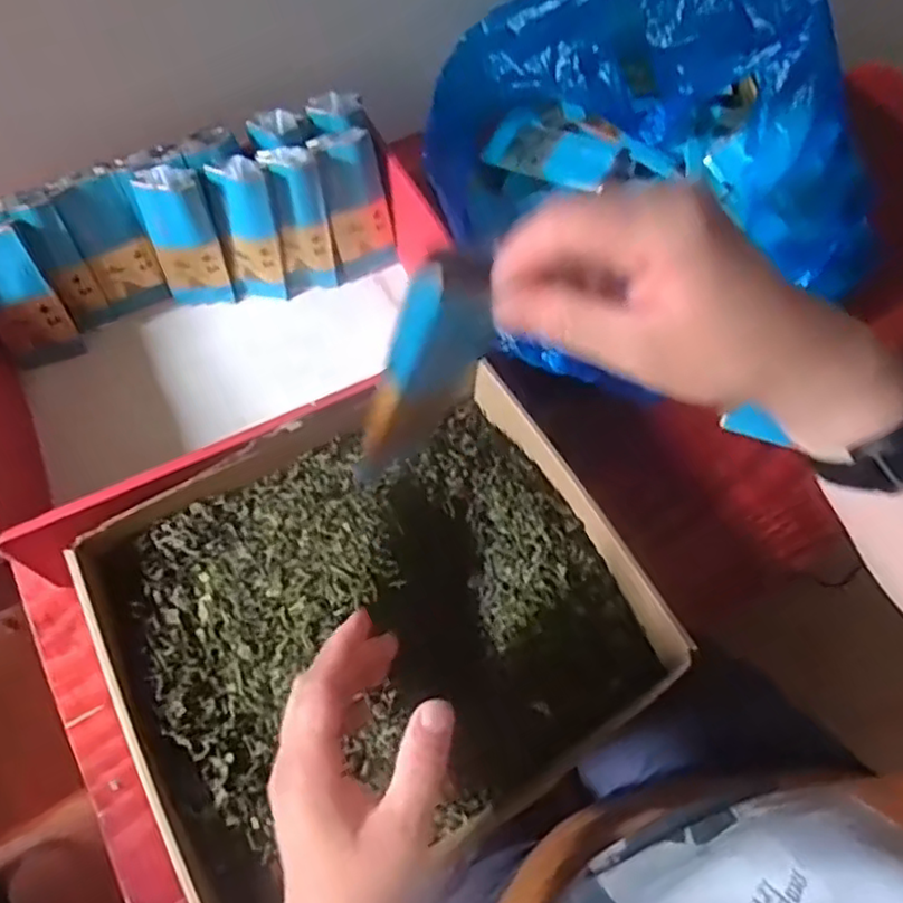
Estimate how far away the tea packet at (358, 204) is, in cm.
66.1
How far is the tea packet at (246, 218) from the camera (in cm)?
64.5
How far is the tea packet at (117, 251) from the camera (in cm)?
63.1
